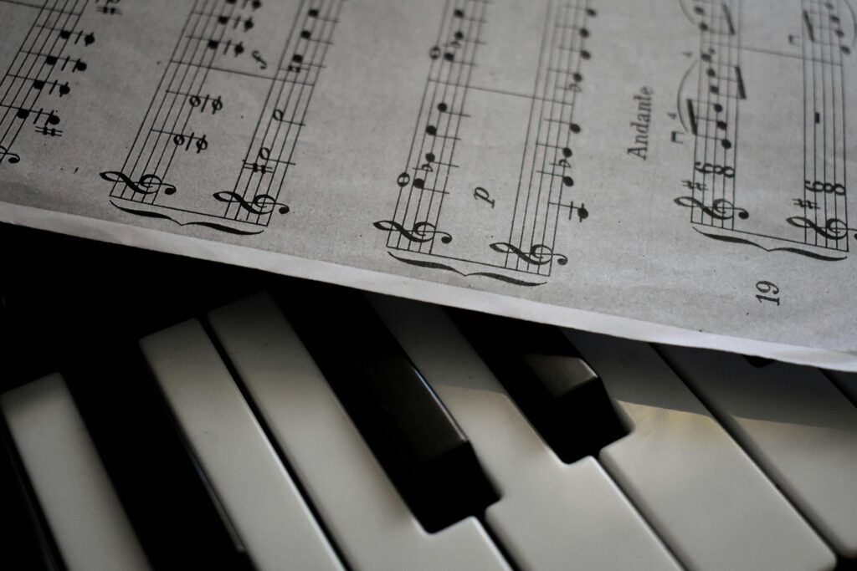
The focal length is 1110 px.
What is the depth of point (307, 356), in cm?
21.3
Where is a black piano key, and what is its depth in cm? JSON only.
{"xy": [391, 405], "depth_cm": 20.5}
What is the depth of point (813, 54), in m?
0.245
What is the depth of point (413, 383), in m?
0.208
